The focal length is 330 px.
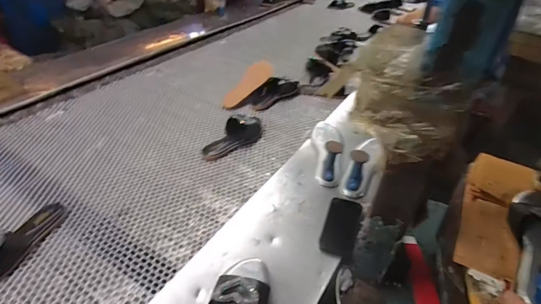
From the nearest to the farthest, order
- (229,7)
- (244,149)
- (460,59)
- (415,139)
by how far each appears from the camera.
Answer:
(460,59) < (415,139) < (244,149) < (229,7)

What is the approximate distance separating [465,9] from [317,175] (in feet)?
1.817

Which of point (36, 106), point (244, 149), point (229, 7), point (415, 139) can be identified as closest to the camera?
point (415, 139)

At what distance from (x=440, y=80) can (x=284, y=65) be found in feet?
3.677

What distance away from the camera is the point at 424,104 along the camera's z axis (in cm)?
41.4

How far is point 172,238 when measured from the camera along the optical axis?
2.340ft

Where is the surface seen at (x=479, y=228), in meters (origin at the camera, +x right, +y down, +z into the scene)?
(0.352, 0.129, 0.555)

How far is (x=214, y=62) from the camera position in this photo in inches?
54.96

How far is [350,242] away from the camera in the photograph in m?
0.672

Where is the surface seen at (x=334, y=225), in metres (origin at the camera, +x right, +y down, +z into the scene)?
(0.136, 0.157, 0.703)

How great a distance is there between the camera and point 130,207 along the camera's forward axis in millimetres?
779

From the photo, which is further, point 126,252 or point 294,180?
point 294,180

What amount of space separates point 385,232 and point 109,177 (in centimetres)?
69.5

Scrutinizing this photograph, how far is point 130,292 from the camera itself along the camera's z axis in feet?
2.018

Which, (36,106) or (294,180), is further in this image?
(36,106)

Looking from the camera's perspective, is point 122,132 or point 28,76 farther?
point 28,76

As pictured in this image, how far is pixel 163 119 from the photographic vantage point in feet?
3.491

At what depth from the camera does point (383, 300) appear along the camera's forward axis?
2.037 ft

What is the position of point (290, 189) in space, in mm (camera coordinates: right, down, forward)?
(49, 92, 808)

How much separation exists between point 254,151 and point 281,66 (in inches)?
24.71

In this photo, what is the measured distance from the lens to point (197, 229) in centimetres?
73.7

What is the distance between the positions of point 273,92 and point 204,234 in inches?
25.97

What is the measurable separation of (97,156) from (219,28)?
3.594ft
